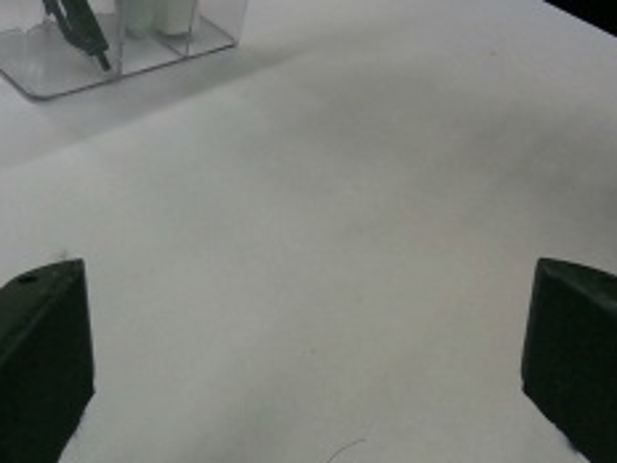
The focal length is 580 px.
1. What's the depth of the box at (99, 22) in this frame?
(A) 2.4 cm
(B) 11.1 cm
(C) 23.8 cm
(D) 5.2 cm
C
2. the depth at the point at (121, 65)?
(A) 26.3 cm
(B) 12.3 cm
A
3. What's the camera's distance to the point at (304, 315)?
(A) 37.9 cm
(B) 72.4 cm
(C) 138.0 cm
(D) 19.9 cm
D
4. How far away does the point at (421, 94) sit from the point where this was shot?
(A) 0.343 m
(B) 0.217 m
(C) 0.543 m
A
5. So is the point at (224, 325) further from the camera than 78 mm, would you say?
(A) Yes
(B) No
A
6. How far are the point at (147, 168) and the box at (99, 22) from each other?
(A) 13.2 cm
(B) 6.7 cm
B
